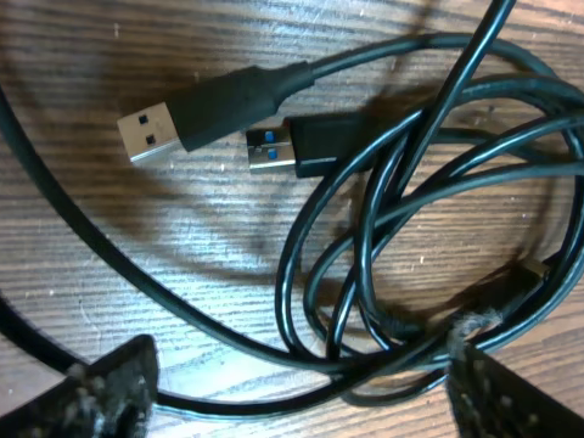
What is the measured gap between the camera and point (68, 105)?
0.327 feet

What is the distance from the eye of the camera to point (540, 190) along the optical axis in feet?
0.463

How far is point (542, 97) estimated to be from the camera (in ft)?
0.342

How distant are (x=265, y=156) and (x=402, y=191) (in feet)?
0.122

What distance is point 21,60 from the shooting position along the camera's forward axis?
3.69 inches

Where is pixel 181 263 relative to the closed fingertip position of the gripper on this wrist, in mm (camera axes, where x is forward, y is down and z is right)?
(29, -20, -37)

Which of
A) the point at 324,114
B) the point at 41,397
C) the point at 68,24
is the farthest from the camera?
the point at 324,114

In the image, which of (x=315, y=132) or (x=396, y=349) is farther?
(x=396, y=349)

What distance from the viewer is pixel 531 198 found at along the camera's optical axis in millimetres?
142

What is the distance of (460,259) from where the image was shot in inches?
5.79

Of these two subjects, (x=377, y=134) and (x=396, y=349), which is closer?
(x=377, y=134)

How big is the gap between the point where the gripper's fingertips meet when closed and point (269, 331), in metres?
0.049

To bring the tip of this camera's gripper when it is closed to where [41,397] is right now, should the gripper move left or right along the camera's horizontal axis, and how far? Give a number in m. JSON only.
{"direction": "left", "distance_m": 0.043}

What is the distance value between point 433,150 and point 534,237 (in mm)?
63

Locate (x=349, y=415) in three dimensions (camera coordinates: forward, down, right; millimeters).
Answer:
(172, 87, 26)

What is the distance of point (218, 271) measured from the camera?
0.420 feet

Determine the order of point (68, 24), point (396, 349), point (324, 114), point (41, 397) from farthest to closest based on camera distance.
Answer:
point (396, 349) → point (324, 114) → point (68, 24) → point (41, 397)

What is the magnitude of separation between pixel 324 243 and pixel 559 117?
7.6 cm

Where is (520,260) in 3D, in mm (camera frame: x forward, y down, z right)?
(154, 17, 92)

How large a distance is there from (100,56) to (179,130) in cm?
2.6

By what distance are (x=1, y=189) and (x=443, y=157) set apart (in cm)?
12.7

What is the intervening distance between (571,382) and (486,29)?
20.1cm

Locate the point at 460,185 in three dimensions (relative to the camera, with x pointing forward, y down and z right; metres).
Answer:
(0.101, -0.009, 0.044)

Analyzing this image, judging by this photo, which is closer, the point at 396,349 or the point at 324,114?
the point at 324,114

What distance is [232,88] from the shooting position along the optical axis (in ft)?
0.326

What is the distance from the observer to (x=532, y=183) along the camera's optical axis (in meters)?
0.139

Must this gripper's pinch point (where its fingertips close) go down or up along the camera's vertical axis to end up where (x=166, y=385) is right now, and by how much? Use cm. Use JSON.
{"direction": "down", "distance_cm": 2.6}
